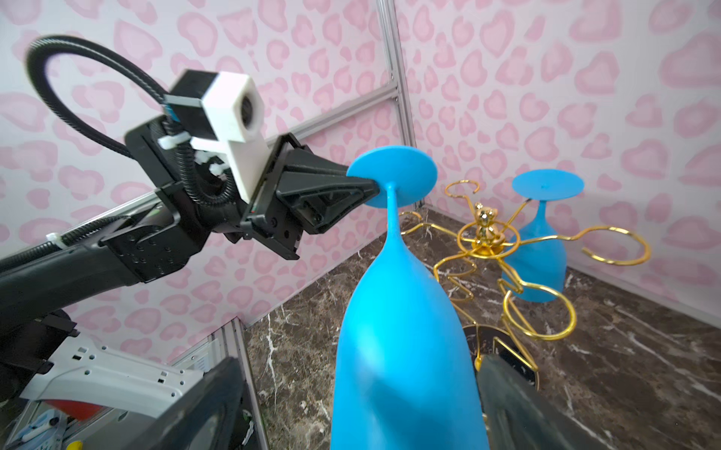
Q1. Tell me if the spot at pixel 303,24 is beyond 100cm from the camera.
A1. No.

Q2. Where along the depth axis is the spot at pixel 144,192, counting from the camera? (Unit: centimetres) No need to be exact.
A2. 56

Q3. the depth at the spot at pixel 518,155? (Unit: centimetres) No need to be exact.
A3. 59

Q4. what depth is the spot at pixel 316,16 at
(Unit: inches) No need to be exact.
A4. 24

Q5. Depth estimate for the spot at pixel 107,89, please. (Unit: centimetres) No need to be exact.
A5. 48

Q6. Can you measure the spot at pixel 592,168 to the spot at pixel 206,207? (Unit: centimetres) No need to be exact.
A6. 65

